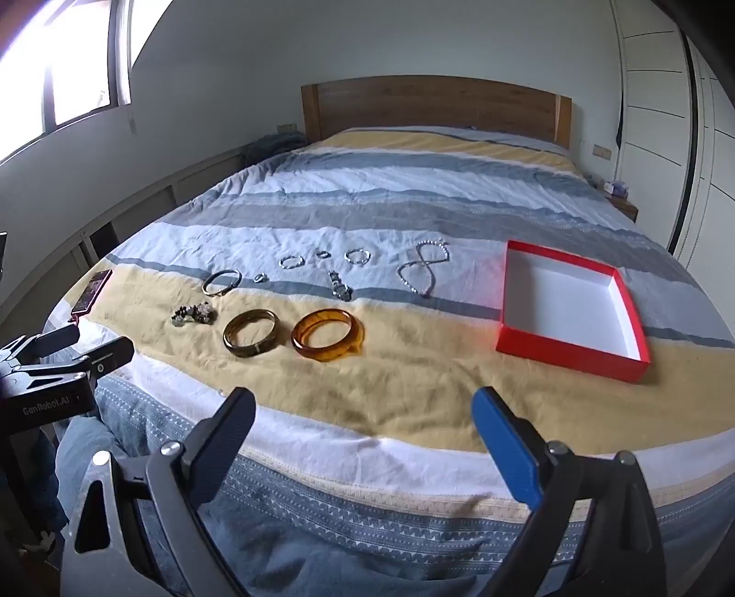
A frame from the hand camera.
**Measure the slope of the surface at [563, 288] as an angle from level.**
4°

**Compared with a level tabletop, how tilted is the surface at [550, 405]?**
0°

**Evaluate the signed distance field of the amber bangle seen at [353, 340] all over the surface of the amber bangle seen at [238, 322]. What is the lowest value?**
0.7 inches

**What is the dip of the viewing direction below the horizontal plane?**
38°

